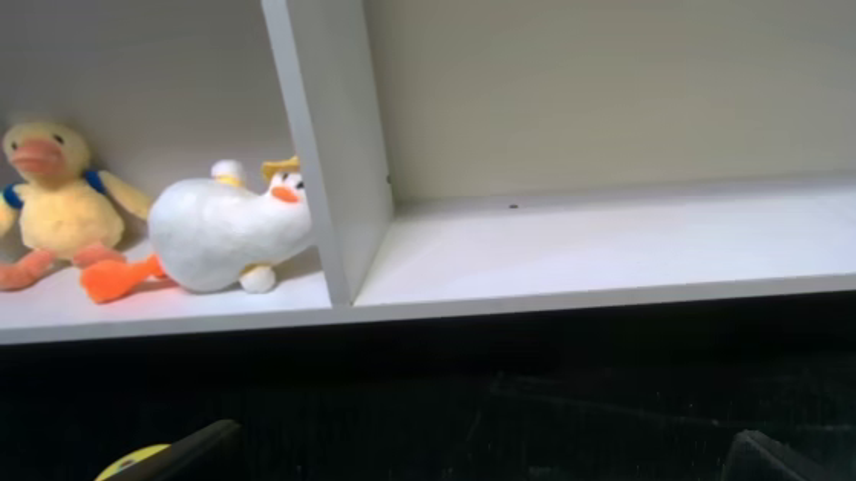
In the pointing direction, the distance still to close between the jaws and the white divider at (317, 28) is 0.245 m.
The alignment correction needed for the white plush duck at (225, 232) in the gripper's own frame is 0.169 m to the left and 0.048 m down.
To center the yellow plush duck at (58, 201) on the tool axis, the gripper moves 0.332 m to the left and 0.053 m down.
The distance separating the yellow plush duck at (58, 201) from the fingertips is 0.440 m.
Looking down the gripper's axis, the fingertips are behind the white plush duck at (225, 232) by 0.214 m.
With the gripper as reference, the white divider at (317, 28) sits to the left.
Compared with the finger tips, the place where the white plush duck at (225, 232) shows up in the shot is higher.
